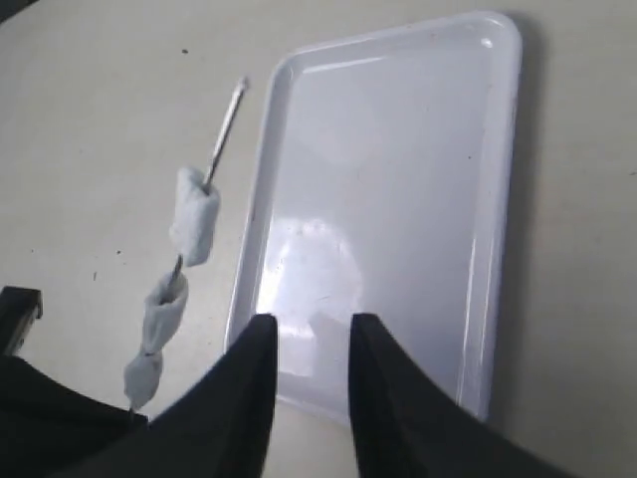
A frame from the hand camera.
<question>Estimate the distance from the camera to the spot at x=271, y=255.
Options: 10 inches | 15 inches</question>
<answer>15 inches</answer>
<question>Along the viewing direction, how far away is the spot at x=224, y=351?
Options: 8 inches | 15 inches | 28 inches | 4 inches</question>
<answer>15 inches</answer>
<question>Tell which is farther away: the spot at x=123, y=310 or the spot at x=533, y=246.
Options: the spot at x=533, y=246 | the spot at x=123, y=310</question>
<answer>the spot at x=123, y=310</answer>
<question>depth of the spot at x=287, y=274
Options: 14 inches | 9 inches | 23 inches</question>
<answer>14 inches</answer>
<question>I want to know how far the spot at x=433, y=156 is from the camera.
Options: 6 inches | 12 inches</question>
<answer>12 inches</answer>
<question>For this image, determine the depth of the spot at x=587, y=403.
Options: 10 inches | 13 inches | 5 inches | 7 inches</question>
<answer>10 inches</answer>
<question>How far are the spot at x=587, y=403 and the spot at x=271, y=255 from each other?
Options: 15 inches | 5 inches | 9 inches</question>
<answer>9 inches</answer>
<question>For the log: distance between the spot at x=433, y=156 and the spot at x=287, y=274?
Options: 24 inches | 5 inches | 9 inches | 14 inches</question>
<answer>5 inches</answer>
